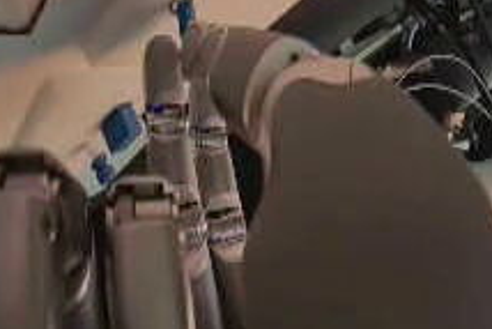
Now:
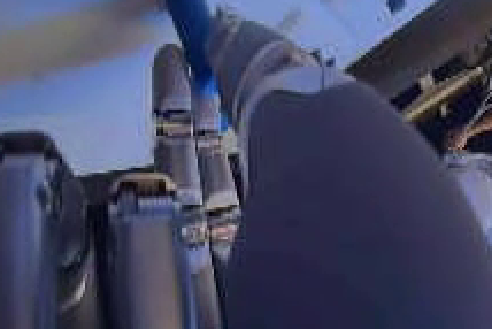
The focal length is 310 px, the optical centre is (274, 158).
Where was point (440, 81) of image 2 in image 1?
[360, 41]
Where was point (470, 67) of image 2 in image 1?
[390, 25]
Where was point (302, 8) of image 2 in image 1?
[54, 80]
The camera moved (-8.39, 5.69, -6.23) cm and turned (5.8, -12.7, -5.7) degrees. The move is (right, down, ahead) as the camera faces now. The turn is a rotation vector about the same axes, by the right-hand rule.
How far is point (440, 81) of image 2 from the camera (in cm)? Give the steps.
Same point in image 1: (360, 41)
Lens distortion: too large to triangulate
Depth ≈ 151.1 cm
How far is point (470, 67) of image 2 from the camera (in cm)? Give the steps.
Same point in image 1: (390, 25)
Lens distortion: too large to triangulate
Depth ≈ 138.2 cm
